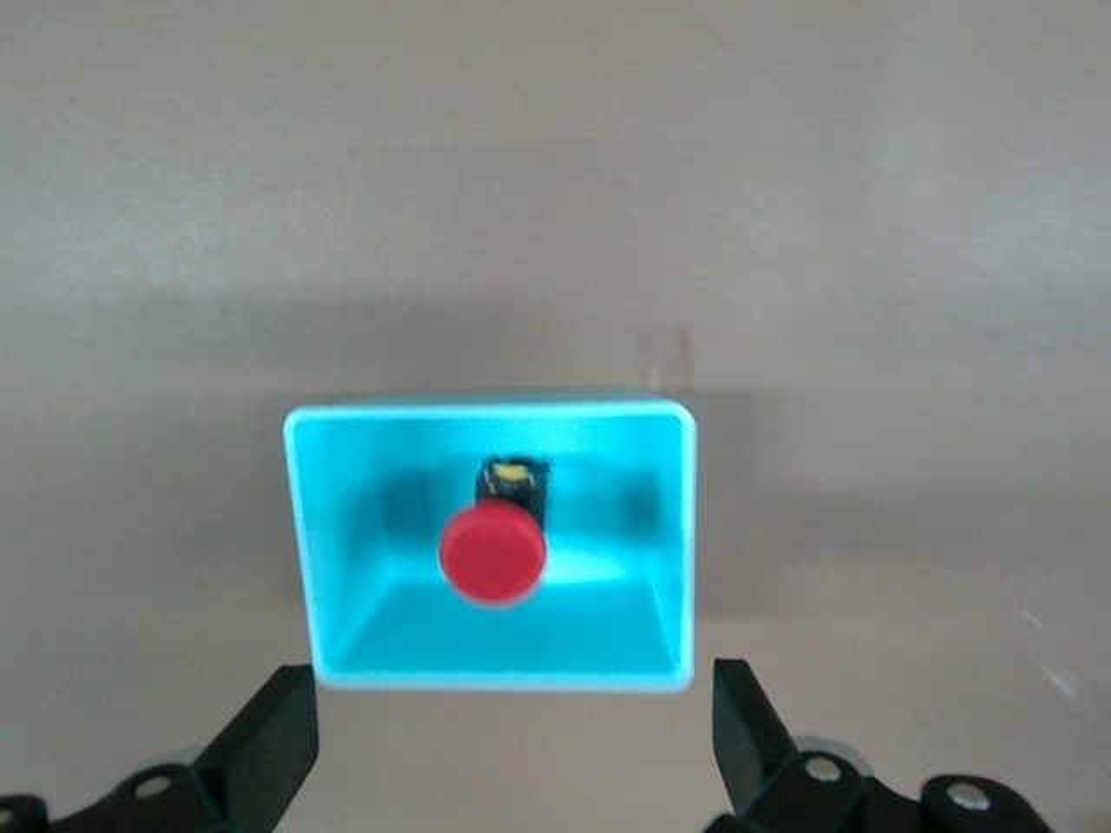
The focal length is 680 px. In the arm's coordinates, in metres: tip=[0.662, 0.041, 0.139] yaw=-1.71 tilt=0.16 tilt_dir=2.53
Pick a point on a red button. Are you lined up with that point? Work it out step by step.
Red button: pixel (492, 554)
Where the gripper would land: (546, 554)
Gap right in the image ~ -0.018 m
Gap up in the image ~ 0.001 m
Image right, in the arm's axes = (cos(yaw), sin(yaw)) = (cos(-1.71), sin(-1.71)) = (-0.139, -0.990)
Image up, in the arm's axes = (-sin(yaw), cos(yaw)) = (0.990, -0.139)
Move = gap right * image right + gap up * image up = -0.018 * (-0.139, -0.990) + 0.001 * (0.990, -0.139) = (0.003, 0.018) m
Goal = tip + move = (0.662, 0.041) + (0.003, 0.018) = (0.665, 0.059) m
Distance to move = sqrt(0.003**2 + 0.018**2) = 0.018 m
Lined up (within 0.02 m)? 0.018 < 0.02, so yes
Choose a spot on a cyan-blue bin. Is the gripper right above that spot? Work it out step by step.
Cyan-blue bin: pixel (313, 519)
Where the gripper would land: (546, 554)
Gap right in the image ~ -0.086 m
Gap up in the image ~ 0.009 m
Image right, in the arm's axes = (cos(yaw), sin(yaw)) = (cos(-1.71), sin(-1.71)) = (-0.139, -0.990)
Image up, in the arm's axes = (-sin(yaw), cos(yaw)) = (0.990, -0.139)
Move = gap right * image right + gap up * image up = -0.086 * (-0.139, -0.990) + 0.009 * (0.990, -0.139) = (0.021, 0.084) m
Goal = tip + move = (0.662, 0.041) + (0.021, 0.084) = (0.683, 0.125) m
Distance to move = sqrt(0.021**2 + 0.084**2) = 0.087 m
Lined up (within 0.02 m)? 0.087 >= 0.02, so no
